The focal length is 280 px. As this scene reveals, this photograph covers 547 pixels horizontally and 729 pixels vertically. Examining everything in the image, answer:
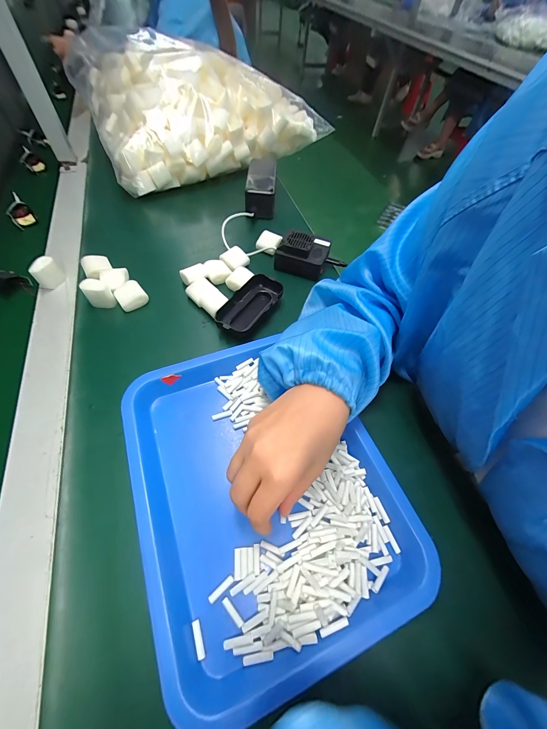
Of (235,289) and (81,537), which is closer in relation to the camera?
(81,537)

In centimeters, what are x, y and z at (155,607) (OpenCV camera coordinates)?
(-9.4, 19.3, 22.0)

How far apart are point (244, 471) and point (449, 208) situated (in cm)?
26.0

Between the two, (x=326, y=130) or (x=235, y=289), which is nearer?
(x=235, y=289)

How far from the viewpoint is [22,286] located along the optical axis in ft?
1.36

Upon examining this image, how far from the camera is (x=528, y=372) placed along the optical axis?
162 millimetres

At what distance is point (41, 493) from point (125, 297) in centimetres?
24.2

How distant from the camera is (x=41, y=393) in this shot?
0.31 m

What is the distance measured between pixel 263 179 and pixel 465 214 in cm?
41.4

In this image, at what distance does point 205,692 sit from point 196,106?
0.79 meters

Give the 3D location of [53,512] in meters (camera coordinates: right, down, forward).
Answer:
(-0.200, 0.135, 0.252)

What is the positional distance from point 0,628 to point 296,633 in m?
0.22

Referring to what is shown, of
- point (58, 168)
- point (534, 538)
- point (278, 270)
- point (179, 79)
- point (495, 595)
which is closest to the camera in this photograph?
point (534, 538)

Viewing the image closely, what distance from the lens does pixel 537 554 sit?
19.4cm

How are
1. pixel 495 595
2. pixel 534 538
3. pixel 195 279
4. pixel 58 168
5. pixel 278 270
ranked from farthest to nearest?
pixel 58 168, pixel 278 270, pixel 195 279, pixel 495 595, pixel 534 538

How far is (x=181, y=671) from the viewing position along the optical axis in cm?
19.4

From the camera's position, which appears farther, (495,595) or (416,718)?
(495,595)

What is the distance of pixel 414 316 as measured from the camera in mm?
280

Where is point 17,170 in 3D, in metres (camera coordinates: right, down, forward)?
(-0.561, -0.426, 0.607)

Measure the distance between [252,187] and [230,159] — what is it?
0.15m

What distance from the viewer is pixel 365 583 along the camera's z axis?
23.5 centimetres

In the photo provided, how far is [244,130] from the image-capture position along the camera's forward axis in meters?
0.56

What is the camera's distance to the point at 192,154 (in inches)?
21.32
